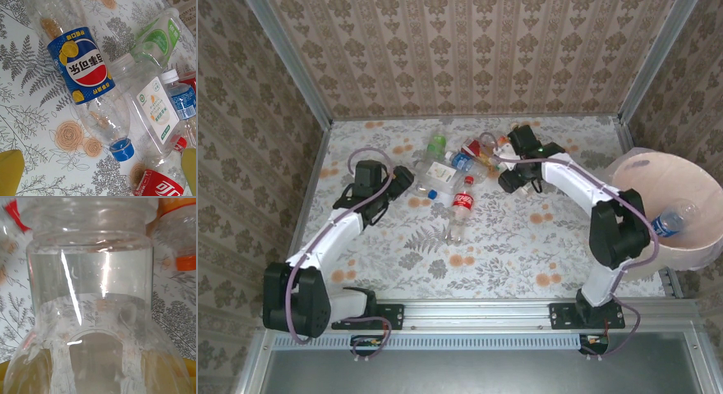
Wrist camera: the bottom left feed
Depth reading at the surface at [155, 230] (cm)? Digits only.

21.6

How far away does the surface at [178, 290] sit from the point where this was shot (cm)? Digits only.

22.0

From this vantage point, how far off is the surface at [15, 239] (cm)? Digits only.

19.6

